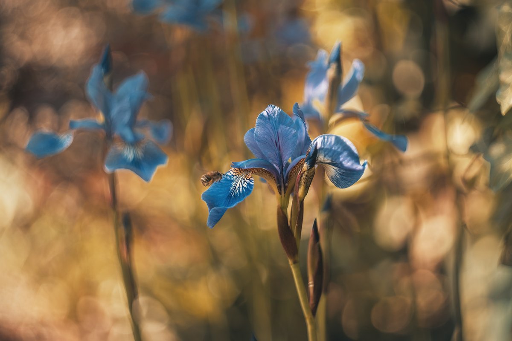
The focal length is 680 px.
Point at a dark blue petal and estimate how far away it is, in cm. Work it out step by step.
Position in the image: (276, 135)
Endpoints: (269, 105), (282, 174)
Span in pixels = sqrt((282 - 269)^2 + (174 - 105)^2) = 70 px
True span ≈ 3.3 cm
Distance = focal length * true span / span in pixels = 680 * 3.3 / 70 = 32.1 cm
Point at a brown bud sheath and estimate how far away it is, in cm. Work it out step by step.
Position in the image: (315, 268)
Endpoints: (314, 315), (315, 219)
Span in pixels = sqrt((315 - 314)^2 + (315 - 219)^2) = 96 px
True span ≈ 4.7 cm
Distance = focal length * true span / span in pixels = 680 * 4.7 / 96 = 33.3 cm
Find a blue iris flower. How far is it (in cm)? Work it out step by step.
Position in the image: (281, 160)
Endpoints: (201, 197), (345, 139)
Span in pixels = sqrt((345 - 201)^2 + (197 - 139)^2) = 155 px
True span ≈ 7.4 cm
Distance = focal length * true span / span in pixels = 680 * 7.4 / 155 = 32.5 cm
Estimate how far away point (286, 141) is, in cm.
32.0
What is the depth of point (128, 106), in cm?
43.7
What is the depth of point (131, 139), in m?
0.425
